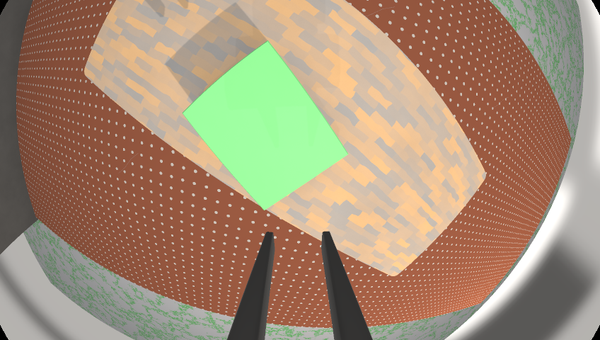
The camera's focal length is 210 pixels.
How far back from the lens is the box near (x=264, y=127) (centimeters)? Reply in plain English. The box near (x=264, y=127) is at a depth of 16.0 centimeters.
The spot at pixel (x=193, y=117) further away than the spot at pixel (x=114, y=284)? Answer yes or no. No
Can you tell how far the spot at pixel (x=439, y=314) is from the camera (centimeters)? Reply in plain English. From the lens, the spot at pixel (x=439, y=314) is about 40.8 centimeters away.
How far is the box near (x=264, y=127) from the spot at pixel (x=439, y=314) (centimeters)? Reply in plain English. Straight-line distance, the box near (x=264, y=127) to the spot at pixel (x=439, y=314): 66.5 centimeters.
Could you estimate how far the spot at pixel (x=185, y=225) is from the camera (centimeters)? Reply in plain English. The spot at pixel (x=185, y=225) is at a depth of 23.9 centimeters.
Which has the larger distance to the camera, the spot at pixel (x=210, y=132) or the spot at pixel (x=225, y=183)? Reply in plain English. Of the spot at pixel (x=210, y=132) and the spot at pixel (x=225, y=183), the more distant from the viewpoint is the spot at pixel (x=225, y=183).
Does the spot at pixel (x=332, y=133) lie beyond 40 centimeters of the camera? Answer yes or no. No
